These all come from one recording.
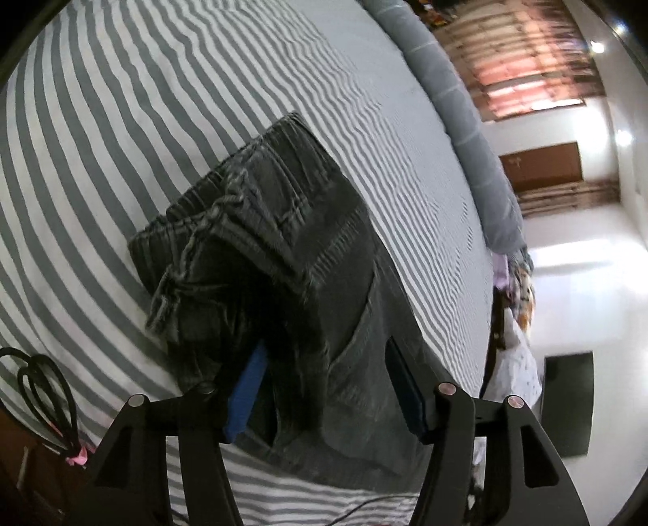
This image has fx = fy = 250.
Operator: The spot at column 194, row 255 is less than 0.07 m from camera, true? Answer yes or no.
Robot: No.
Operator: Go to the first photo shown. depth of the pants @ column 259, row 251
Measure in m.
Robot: 0.096
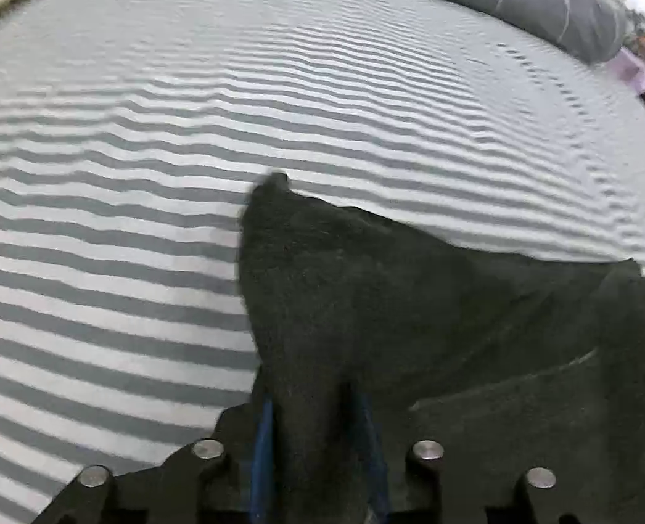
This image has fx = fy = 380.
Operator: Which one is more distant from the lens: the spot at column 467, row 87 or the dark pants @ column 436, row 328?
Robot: spot at column 467, row 87
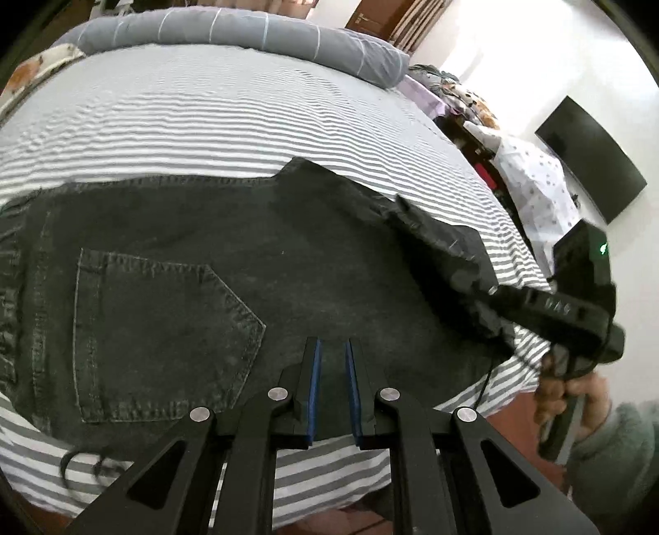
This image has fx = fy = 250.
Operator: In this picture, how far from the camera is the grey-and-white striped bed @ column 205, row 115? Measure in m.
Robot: 0.270
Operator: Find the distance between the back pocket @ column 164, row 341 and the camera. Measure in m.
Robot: 0.138
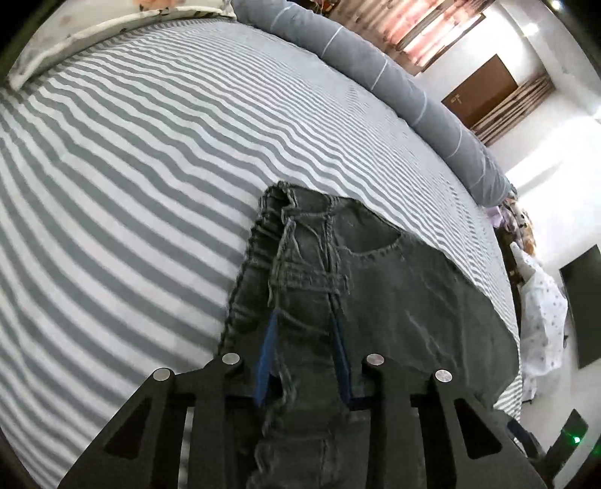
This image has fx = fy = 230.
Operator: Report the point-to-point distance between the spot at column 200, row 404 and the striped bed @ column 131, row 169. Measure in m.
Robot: 0.144
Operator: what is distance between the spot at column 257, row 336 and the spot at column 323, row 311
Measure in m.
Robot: 0.055
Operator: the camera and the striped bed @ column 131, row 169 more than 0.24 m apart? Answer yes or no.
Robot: No.
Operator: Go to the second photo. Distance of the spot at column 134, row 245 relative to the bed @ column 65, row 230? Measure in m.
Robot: 0.041
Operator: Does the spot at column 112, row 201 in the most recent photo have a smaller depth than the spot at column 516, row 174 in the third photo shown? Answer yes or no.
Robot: Yes.
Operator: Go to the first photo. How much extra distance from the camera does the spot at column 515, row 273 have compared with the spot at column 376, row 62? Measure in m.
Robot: 1.521
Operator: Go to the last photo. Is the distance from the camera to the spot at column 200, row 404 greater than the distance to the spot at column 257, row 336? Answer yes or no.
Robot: No.
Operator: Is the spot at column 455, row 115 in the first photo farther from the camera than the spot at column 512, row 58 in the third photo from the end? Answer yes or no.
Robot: Yes.
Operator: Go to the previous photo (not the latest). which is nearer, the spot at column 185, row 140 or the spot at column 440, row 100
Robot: spot at column 185, row 140
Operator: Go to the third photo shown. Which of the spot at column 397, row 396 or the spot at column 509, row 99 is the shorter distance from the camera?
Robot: spot at column 397, row 396
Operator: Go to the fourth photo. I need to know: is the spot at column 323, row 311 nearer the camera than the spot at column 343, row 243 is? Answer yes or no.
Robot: Yes.
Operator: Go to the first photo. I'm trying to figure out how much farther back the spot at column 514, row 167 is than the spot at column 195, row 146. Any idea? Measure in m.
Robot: 2.357
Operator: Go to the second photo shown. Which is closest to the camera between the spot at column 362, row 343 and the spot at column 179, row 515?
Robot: spot at column 179, row 515
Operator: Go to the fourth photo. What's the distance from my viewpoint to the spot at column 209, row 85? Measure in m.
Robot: 0.189
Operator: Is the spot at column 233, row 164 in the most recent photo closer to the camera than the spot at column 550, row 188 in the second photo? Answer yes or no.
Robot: Yes.
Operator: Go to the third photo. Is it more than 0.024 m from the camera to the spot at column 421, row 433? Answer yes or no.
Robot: Yes.
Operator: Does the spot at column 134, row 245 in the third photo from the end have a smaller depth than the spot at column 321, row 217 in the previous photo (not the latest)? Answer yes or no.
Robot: Yes.
